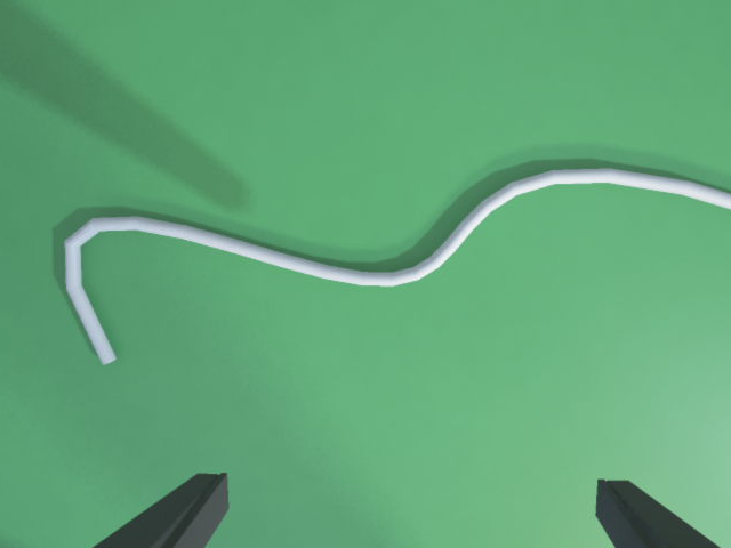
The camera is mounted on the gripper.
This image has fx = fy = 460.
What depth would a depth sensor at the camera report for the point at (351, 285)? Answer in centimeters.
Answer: 18.3 cm.
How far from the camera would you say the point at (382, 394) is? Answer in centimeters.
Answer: 19.0 cm.
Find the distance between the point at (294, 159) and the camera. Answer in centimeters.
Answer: 17.6 cm.
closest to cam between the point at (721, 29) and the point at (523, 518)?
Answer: The point at (721, 29).
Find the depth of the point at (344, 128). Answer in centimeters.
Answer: 17.2 cm.
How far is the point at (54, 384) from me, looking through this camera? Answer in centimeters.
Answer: 20.0 cm.
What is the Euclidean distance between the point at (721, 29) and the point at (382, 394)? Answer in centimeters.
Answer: 18.8 cm.
